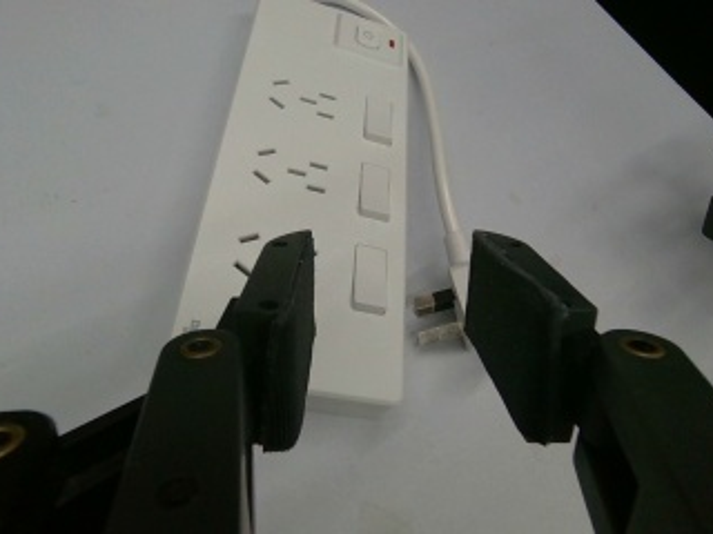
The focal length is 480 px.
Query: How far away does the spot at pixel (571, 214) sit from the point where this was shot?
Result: approx. 28 cm
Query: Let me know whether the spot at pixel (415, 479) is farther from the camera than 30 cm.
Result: no
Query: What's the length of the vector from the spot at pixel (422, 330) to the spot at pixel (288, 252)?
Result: approx. 13 cm
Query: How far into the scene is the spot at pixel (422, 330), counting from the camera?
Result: approx. 22 cm
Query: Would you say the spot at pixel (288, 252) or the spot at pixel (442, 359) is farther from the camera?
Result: the spot at pixel (442, 359)
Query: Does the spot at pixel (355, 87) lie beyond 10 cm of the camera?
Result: yes
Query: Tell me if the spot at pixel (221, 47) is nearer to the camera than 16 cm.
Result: no
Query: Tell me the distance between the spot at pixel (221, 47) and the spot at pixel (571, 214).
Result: approx. 22 cm
